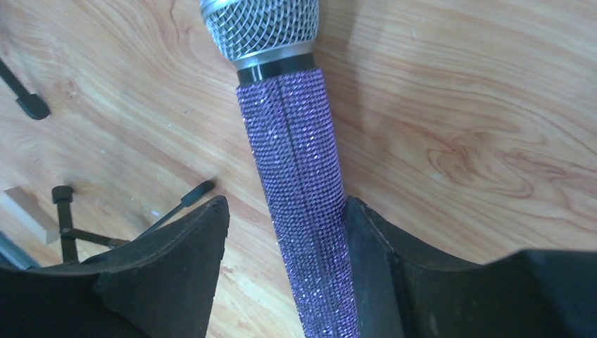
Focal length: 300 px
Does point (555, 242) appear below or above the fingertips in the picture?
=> Below.
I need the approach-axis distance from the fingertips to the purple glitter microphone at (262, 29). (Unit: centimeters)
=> 2.8cm.
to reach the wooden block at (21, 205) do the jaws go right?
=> No.
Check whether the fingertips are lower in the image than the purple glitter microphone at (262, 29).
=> Yes.
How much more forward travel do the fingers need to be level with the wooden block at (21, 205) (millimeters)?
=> 98mm.
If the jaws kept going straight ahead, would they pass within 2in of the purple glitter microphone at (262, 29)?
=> No.
